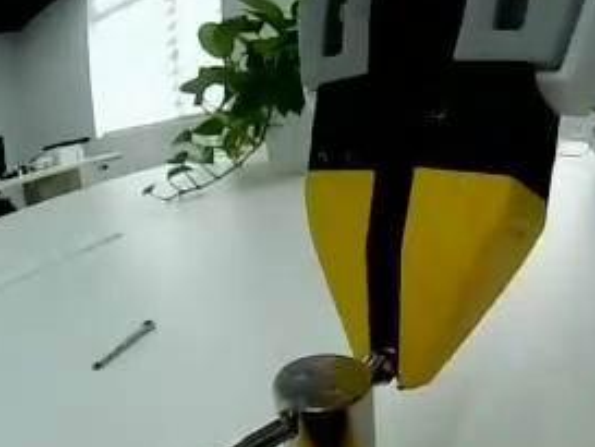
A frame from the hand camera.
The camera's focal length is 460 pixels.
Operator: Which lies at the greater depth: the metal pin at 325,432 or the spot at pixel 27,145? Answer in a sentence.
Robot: Out of the metal pin at 325,432 and the spot at pixel 27,145, the one further from the camera is the spot at pixel 27,145.
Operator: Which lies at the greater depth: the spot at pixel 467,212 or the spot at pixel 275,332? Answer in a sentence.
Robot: Out of the spot at pixel 467,212 and the spot at pixel 275,332, the one further from the camera is the spot at pixel 275,332.
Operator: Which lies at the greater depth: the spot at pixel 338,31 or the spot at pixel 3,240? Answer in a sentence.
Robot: Out of the spot at pixel 338,31 and the spot at pixel 3,240, the one further from the camera is the spot at pixel 3,240.
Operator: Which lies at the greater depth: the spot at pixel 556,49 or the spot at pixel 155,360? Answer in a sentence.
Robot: Out of the spot at pixel 556,49 and the spot at pixel 155,360, the one further from the camera is the spot at pixel 155,360.
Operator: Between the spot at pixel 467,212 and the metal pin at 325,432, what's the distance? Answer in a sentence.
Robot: The 3D distance between the spot at pixel 467,212 and the metal pin at 325,432 comes to 4.9 cm.
